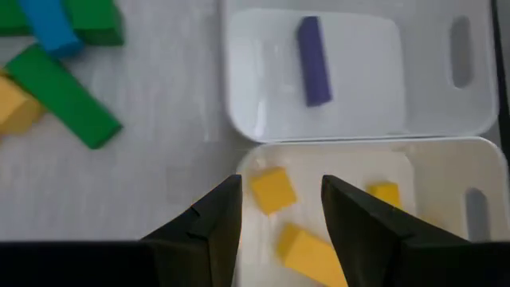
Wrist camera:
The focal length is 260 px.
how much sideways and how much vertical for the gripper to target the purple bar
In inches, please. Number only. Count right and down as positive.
+1.7, -1.7

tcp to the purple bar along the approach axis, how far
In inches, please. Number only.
5.9

